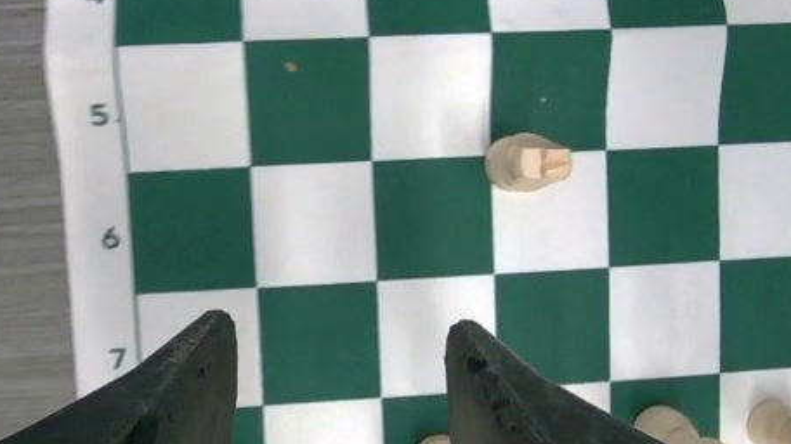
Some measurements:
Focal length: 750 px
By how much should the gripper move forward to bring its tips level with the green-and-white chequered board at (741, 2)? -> 0.125 m
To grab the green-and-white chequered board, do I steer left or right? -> right
